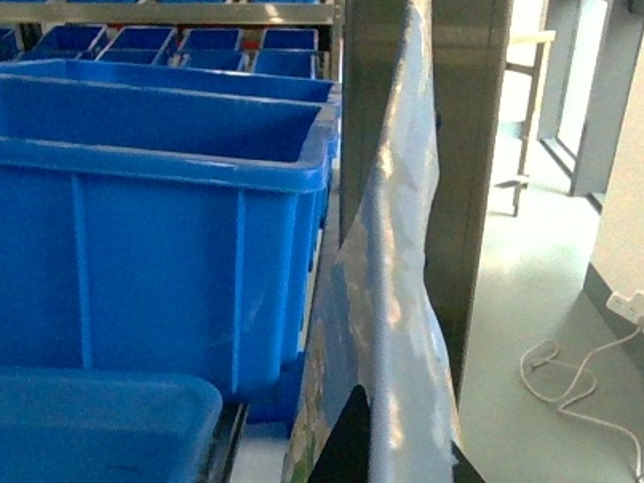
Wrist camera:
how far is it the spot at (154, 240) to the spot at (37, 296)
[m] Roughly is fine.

0.09 meters.

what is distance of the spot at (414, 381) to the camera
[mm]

88 millimeters.

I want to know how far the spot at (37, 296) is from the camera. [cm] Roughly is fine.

41 centimeters.

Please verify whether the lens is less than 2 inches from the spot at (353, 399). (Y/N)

N.

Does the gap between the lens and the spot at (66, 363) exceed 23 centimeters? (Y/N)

Y.

